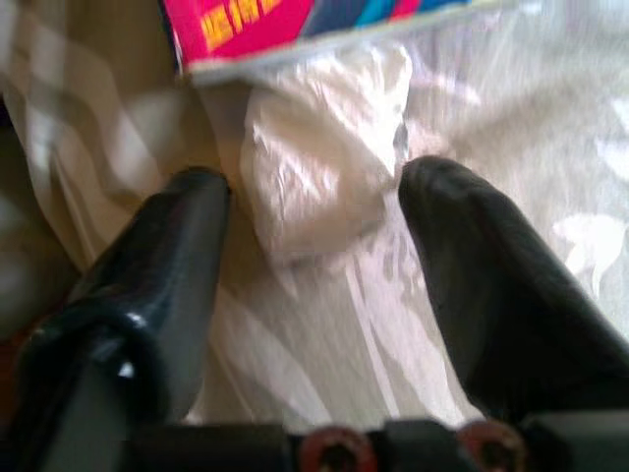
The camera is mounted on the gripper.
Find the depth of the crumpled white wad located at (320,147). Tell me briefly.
The distance from the camera to the crumpled white wad located at (320,147) is 9.4 cm.

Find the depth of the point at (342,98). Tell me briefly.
The distance from the camera to the point at (342,98) is 9.2 cm.

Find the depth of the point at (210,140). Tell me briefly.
The distance from the camera to the point at (210,140) is 10.0 cm.

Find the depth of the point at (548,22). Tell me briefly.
The distance from the camera to the point at (548,22) is 10.2 cm.

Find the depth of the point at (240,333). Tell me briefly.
The distance from the camera to the point at (240,333) is 10.7 cm.

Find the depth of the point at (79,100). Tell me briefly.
The distance from the camera to the point at (79,100) is 10.6 cm.

